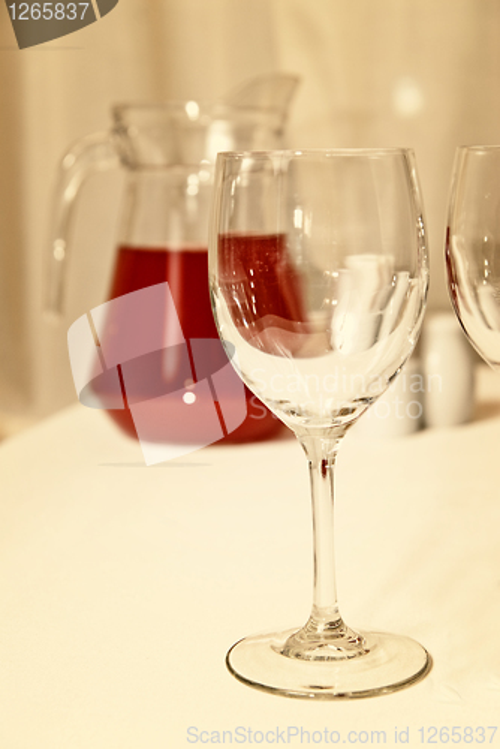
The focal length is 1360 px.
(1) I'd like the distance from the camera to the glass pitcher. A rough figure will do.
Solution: approx. 0.82 meters
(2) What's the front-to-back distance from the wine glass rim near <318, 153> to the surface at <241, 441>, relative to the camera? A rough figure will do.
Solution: approx. 0.36 meters
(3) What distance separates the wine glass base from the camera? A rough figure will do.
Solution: approx. 0.48 meters
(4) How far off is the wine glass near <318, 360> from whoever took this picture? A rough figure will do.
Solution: approx. 0.47 meters
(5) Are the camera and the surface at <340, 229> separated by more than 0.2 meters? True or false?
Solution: true
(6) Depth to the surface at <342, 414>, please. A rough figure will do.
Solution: approx. 0.48 meters
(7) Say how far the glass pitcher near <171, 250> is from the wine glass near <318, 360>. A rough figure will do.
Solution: approx. 0.36 meters
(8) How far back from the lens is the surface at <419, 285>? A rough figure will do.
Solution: approx. 0.47 meters
